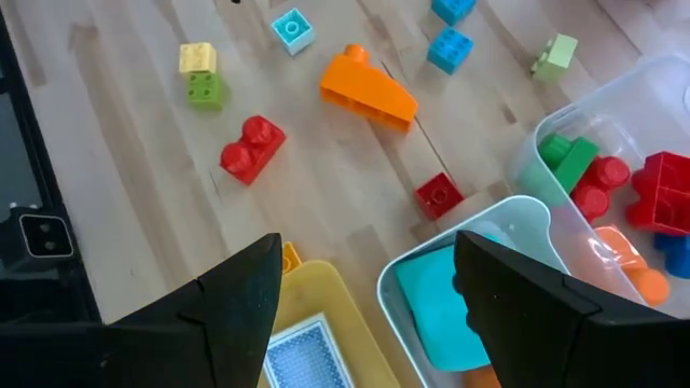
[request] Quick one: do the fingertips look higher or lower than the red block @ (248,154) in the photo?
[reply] Lower
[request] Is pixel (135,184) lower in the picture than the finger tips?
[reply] No
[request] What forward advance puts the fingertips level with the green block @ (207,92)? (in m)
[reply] 0.269 m
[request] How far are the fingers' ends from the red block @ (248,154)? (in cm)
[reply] 24.2 cm
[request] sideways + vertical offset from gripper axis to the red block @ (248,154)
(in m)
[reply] Left 0.098 m / down 0.026 m
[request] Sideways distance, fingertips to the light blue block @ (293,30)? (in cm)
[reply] Left 6.2 cm
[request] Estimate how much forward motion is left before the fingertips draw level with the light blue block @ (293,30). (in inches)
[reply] 11.9 in
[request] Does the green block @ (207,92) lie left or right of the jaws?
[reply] Left
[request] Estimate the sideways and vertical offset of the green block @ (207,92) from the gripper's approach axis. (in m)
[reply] Left 0.147 m / up 0.026 m
